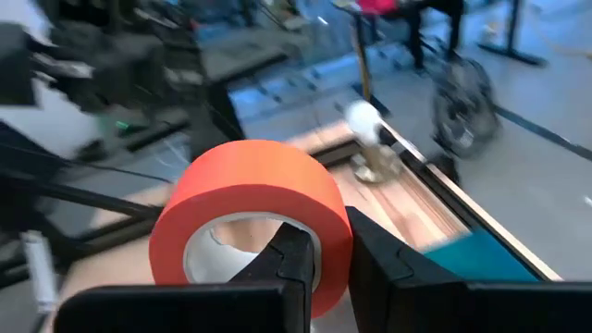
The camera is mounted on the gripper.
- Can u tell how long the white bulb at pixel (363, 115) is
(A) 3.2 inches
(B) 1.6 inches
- A
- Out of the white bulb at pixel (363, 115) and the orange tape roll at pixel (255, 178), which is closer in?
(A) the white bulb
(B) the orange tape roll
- B
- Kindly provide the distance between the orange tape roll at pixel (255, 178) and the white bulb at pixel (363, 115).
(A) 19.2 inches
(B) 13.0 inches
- A
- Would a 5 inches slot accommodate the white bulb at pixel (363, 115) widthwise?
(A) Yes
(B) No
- A
